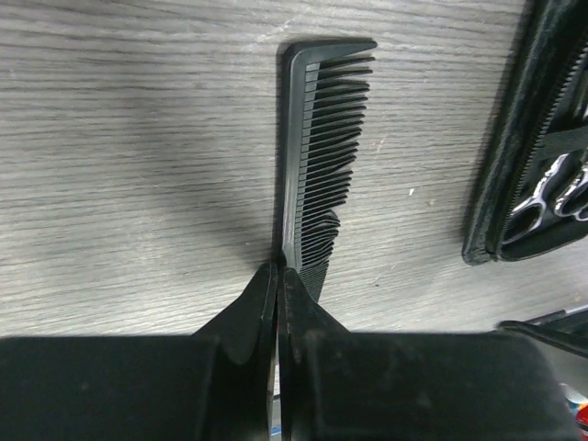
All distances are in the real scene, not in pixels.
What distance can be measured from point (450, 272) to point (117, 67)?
0.630ft

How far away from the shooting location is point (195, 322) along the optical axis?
8.6cm

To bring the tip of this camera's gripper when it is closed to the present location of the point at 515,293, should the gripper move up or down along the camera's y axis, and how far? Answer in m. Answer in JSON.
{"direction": "down", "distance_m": 0.033}

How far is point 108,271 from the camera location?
0.399 feet

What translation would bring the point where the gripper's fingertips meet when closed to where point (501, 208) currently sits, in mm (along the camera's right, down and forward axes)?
(90, -24, 10)

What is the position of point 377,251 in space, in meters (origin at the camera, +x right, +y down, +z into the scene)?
(0.036, 0.013, 0.172)

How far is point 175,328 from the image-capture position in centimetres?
8.2

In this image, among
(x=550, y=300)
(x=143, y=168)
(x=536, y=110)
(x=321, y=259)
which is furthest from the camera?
(x=550, y=300)

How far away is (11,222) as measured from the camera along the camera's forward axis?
9.7cm

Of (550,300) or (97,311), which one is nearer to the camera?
(97,311)

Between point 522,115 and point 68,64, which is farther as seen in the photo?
point 522,115

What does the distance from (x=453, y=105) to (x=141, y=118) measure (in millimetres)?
92

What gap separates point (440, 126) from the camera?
0.427ft

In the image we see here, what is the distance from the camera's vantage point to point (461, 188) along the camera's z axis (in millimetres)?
161

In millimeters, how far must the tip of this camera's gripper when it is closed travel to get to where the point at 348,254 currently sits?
35

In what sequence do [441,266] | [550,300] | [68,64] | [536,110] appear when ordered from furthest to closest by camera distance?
[550,300] → [441,266] → [536,110] → [68,64]

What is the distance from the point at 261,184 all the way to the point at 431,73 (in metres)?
0.058

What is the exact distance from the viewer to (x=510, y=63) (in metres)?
0.121

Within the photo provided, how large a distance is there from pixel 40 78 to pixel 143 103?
0.020 meters

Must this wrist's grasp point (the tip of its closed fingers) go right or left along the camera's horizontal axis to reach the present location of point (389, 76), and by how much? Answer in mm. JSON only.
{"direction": "right", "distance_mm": 33}

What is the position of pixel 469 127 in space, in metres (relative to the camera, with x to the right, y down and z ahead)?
(0.059, -0.031, 0.135)

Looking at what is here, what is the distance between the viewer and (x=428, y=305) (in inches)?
9.49

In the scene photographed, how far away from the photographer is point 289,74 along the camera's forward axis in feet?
0.311

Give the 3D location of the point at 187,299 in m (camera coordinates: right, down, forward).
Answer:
(-0.040, 0.029, 0.147)

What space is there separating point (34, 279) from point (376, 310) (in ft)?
0.534

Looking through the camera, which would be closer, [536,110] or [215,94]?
[215,94]

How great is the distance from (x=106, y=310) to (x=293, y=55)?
0.105m
